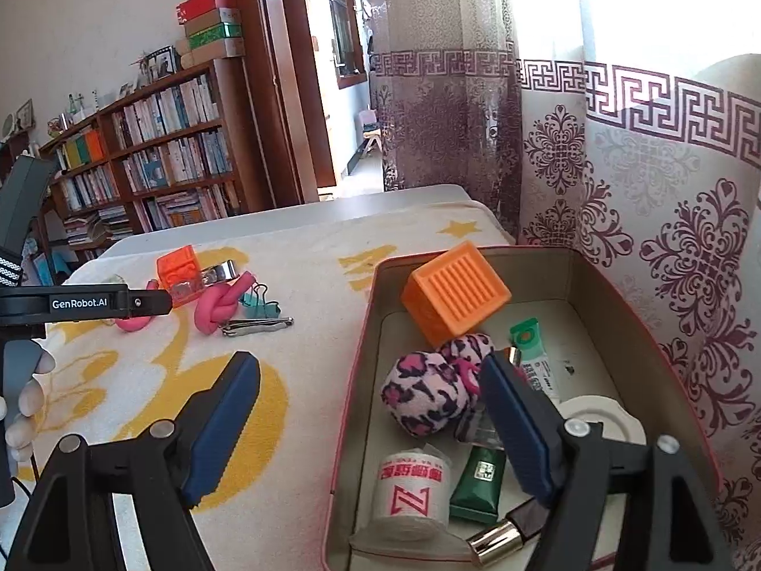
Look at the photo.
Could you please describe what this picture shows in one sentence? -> A gripper is positioned over a table with a patterned cloth, where an open box holds assorted small items and more small items lie beside it, with a bookcase and patterned curtains behind.
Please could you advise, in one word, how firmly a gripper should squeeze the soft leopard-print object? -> Gently
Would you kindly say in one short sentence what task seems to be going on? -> Small items seem to be being moved between the table and an open box.
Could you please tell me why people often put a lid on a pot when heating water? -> A lid keeps the heat in, so the water boils sooner.
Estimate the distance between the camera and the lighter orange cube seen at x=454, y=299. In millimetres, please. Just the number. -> 227
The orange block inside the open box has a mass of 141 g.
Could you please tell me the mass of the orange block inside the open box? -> It is 141 g.
